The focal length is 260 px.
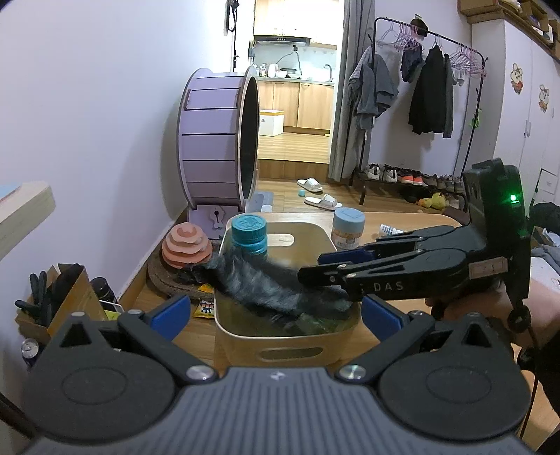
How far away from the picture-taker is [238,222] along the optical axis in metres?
0.324

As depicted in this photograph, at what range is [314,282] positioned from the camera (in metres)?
0.222

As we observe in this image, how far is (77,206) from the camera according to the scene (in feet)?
2.003

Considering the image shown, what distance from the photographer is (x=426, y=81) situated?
55.59 inches

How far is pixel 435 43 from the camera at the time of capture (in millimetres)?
1355

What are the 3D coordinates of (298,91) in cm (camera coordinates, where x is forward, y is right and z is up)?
(319.4, 29.7, 197.1)

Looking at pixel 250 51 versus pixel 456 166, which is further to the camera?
pixel 250 51

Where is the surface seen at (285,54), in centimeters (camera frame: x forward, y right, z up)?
(327.5, 13.7, 274.3)

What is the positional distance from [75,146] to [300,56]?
3.816 meters

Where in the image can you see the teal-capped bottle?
[249, 233]

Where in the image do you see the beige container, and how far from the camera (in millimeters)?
[291, 345], 212 millimeters

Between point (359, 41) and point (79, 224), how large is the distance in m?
2.127

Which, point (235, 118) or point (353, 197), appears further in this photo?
point (353, 197)

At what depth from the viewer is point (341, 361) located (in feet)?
0.849

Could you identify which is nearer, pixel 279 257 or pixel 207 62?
pixel 279 257

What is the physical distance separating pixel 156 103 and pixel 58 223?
725 millimetres

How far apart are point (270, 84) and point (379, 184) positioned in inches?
84.73

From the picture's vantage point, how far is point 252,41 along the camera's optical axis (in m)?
2.927

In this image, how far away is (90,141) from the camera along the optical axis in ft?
2.032
